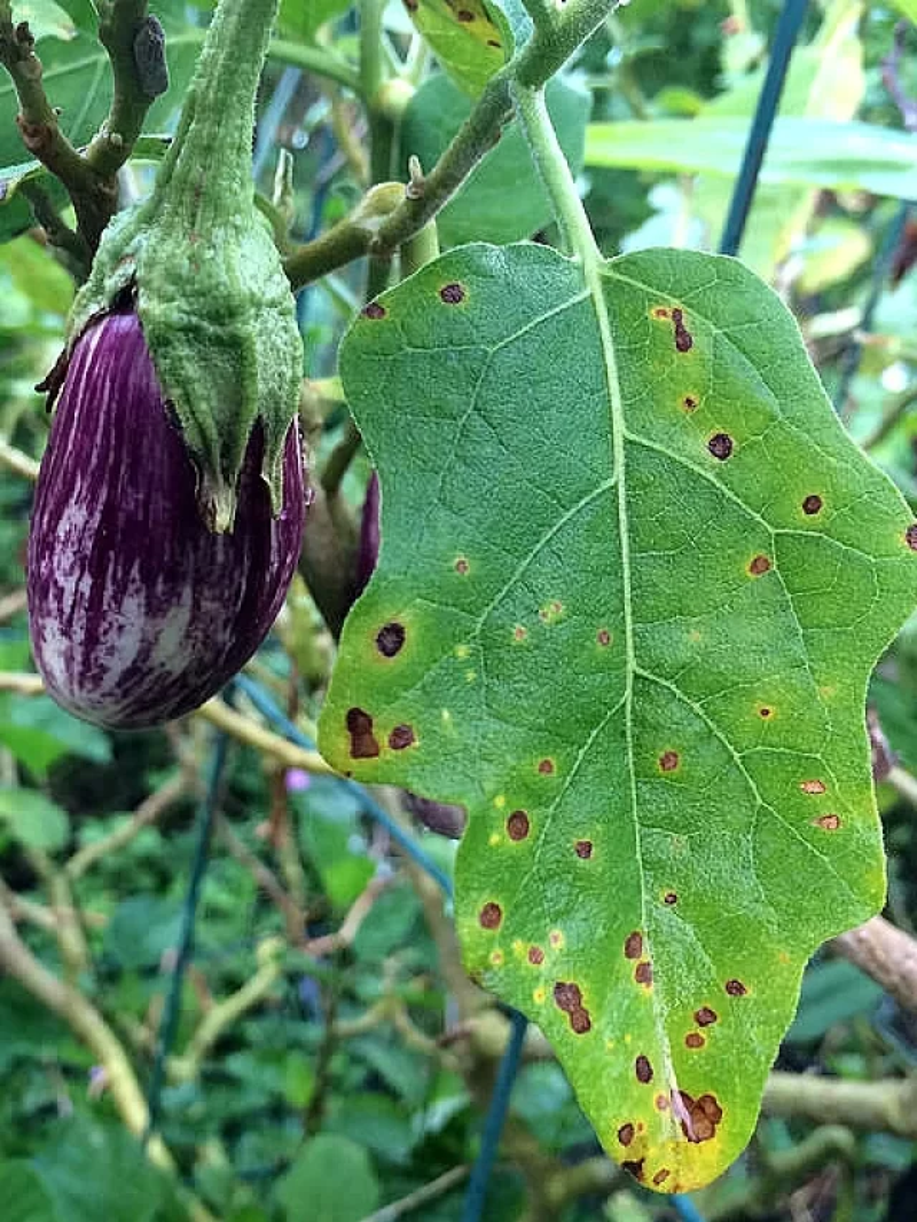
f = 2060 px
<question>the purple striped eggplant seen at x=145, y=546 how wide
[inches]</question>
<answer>The purple striped eggplant seen at x=145, y=546 has a width of 2.2 inches.</answer>
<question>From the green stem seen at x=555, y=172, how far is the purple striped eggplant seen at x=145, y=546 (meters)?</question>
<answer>The estimated distance from the purple striped eggplant seen at x=145, y=546 to the green stem seen at x=555, y=172 is 0.121 meters.</answer>
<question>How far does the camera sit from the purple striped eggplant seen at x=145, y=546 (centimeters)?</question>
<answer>The purple striped eggplant seen at x=145, y=546 has a depth from the camera of 42.2 centimeters.</answer>
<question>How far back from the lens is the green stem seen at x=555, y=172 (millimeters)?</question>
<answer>The green stem seen at x=555, y=172 lies at roughly 447 millimeters from the camera.</answer>
